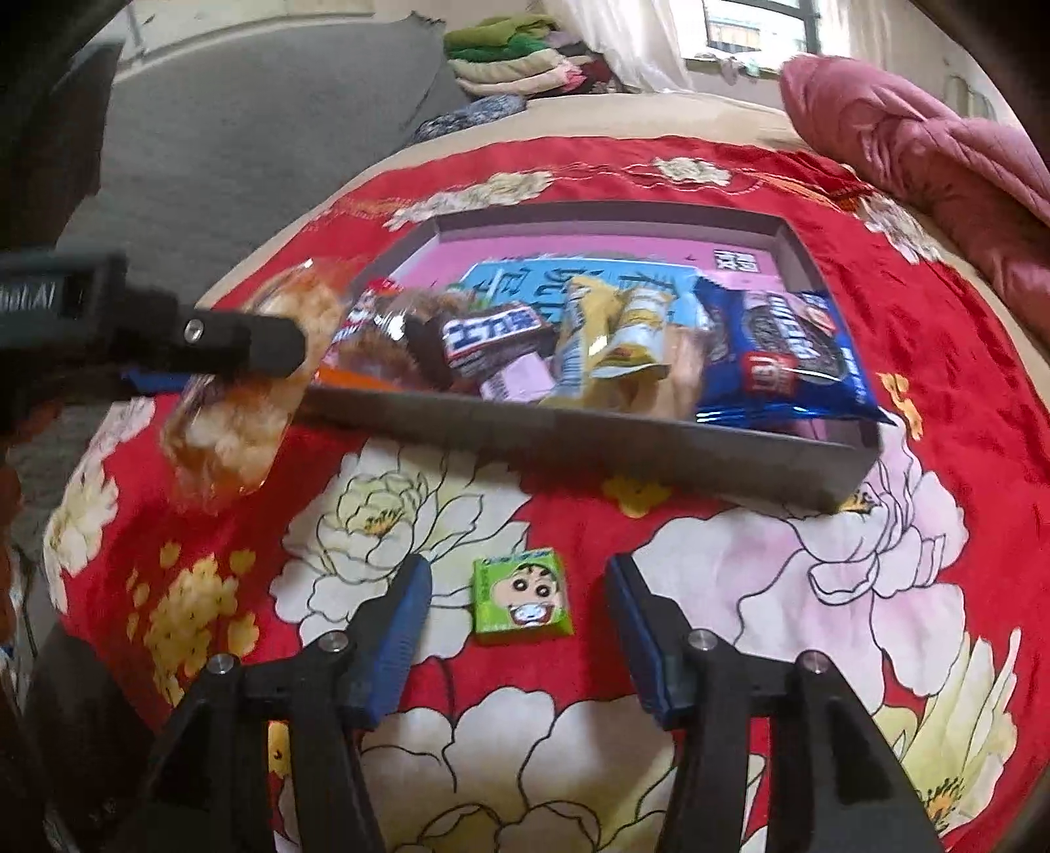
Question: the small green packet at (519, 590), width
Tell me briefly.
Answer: Around 3.1 cm, I'd say.

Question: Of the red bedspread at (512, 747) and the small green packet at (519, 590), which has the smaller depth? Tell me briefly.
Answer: The red bedspread is the nearer one.

